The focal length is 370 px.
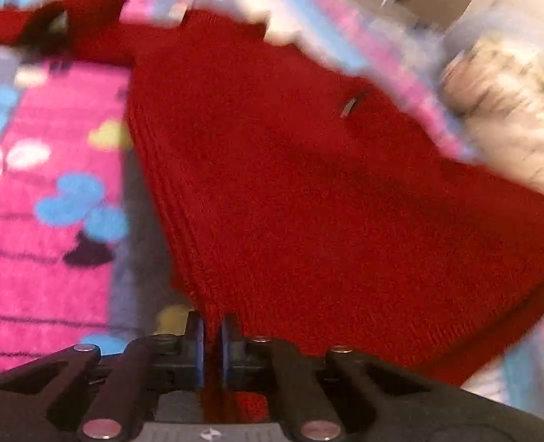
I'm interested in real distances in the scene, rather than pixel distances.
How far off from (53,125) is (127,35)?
187 millimetres

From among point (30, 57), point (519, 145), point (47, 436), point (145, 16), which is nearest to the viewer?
point (47, 436)

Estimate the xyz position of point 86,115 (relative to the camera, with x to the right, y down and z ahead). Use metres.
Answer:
(-0.161, -0.095, 0.288)

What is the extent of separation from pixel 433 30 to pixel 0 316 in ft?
8.424

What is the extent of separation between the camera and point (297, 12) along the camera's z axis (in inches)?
35.46

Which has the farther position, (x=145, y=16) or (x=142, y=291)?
(x=145, y=16)

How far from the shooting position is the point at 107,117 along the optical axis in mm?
300

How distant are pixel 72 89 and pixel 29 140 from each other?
8.9cm

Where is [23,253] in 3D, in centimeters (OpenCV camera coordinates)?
(-14.8, 1.9, 18.6)

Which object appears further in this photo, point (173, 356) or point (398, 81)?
point (398, 81)

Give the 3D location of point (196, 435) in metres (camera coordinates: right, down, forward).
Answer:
(-0.012, 0.039, 0.058)

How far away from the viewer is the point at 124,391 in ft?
0.222

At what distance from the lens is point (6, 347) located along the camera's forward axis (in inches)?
5.85

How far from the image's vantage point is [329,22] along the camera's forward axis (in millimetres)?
995

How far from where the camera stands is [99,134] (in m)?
0.281

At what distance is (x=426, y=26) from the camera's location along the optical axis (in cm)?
203.1

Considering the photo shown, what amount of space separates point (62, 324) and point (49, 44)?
1.090ft

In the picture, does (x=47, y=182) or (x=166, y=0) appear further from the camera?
(x=166, y=0)

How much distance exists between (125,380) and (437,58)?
1.663 metres

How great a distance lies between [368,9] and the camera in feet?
6.308

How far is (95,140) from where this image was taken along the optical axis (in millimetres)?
274

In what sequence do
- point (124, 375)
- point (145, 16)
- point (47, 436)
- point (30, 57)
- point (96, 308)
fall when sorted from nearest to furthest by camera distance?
point (47, 436), point (124, 375), point (96, 308), point (30, 57), point (145, 16)

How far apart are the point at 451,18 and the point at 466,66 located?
155.9 cm
